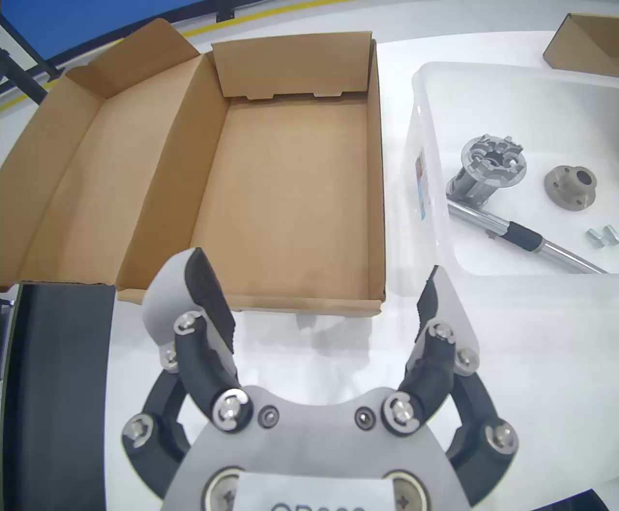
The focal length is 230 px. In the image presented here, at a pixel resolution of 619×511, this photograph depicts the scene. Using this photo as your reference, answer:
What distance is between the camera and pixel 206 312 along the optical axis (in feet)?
0.30

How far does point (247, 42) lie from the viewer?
0.26m

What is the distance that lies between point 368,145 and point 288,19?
163.9cm

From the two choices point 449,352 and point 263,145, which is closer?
point 449,352

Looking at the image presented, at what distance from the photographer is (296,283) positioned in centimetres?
23.7

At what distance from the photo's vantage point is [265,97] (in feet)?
1.02

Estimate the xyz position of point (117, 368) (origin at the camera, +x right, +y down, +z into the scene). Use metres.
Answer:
(-0.199, 0.116, 0.229)

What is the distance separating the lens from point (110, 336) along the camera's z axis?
0.24 meters

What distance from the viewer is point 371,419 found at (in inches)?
2.39

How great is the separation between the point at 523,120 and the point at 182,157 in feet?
1.21

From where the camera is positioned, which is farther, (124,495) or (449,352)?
(124,495)

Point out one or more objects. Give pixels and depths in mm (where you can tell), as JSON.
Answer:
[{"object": "round flange", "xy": [570, 186]}, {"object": "toothed hub", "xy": [491, 168], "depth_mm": 196}, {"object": "clear tray", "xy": [426, 97]}, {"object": "metal rod", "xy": [475, 217], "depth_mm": 232}]

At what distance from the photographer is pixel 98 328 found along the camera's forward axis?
0.25 m

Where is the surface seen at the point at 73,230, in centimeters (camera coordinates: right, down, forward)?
(-25.8, -3.0, 23.9)

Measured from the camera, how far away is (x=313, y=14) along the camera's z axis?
1.28m

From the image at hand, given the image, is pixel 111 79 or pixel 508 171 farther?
pixel 111 79

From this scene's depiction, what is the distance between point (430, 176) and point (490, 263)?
126 mm

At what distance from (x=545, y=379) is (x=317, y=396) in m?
0.20
